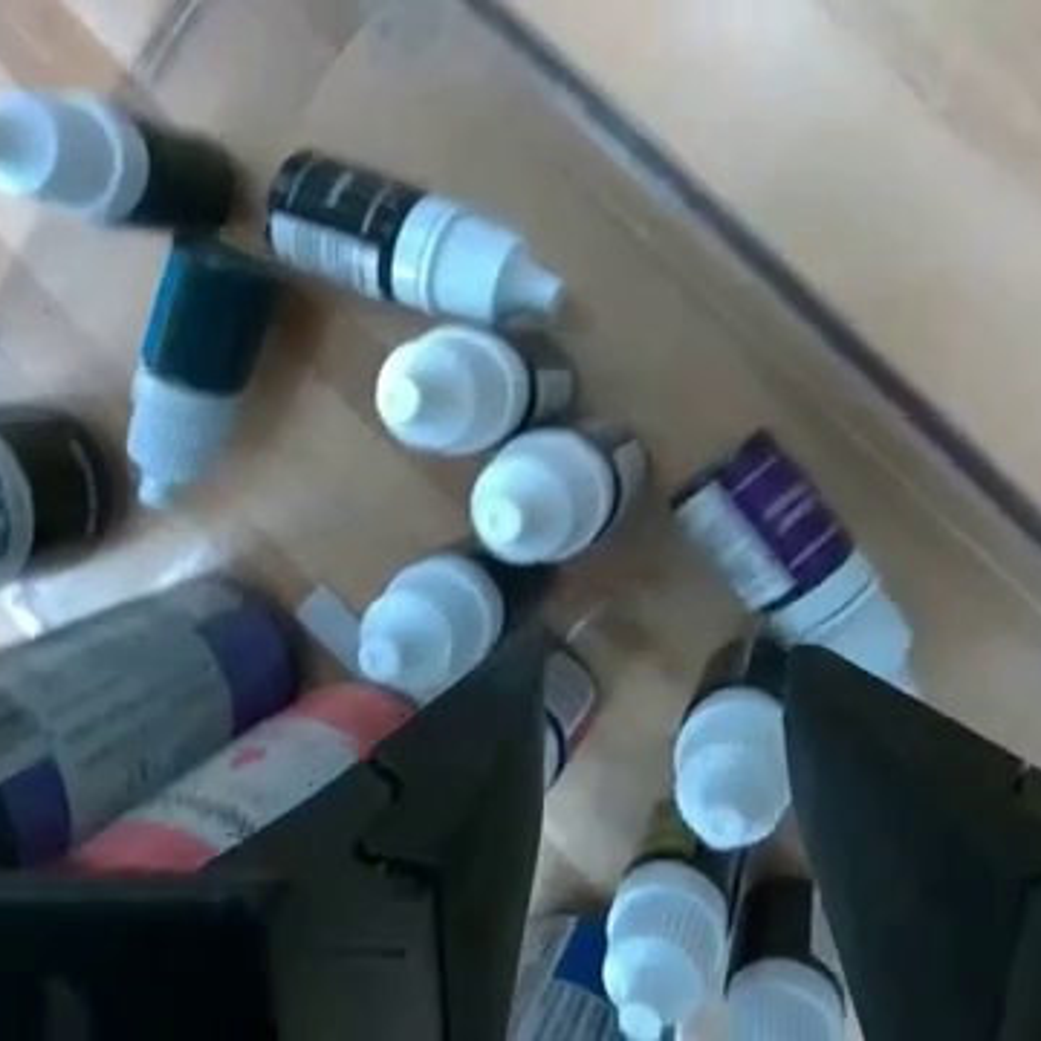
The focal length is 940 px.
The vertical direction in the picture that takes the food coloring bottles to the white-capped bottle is down.
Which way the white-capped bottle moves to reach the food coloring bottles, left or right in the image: left.
